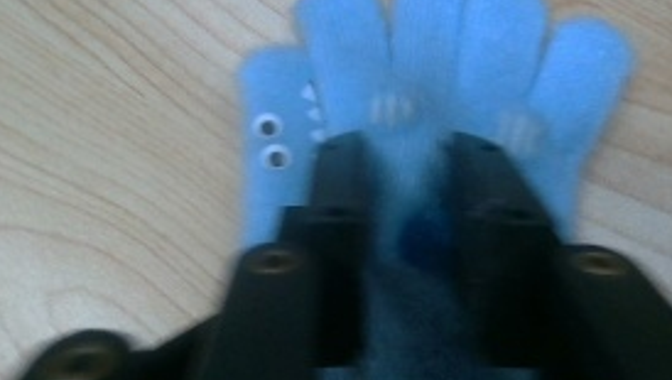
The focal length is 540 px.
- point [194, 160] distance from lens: 120 millimetres.
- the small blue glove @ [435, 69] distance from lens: 100 millimetres.
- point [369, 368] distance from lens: 83 millimetres.
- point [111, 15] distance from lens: 134 millimetres.
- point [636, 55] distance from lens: 125 millimetres.
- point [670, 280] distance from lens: 108 millimetres.
